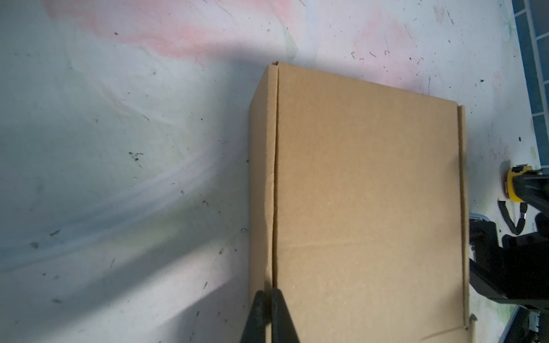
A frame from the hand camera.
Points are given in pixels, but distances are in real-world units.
The estimated distance from the spot at (x=302, y=122) to the spot at (x=212, y=305) is 128 mm.
The spot at (x=150, y=129) has a depth from the camera of 121 mm.
Taking depth into account, the spot at (x=403, y=166) and the spot at (x=360, y=260) are 72 mm apart.
The image puts the spot at (x=302, y=122) at a depth of 116 mm.
In the real scene, the spot at (x=150, y=129) and the spot at (x=457, y=153) are separated by 239 mm, point to point.
Comparing the spot at (x=360, y=260) with the spot at (x=251, y=101), the object at greater depth is the spot at (x=251, y=101).
The spot at (x=403, y=166) lies at roughly 141 mm from the camera.
